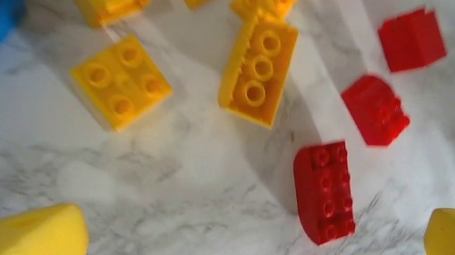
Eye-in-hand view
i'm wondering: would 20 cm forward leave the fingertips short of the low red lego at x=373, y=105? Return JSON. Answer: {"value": false}
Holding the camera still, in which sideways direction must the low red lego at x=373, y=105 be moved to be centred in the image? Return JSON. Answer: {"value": "left"}
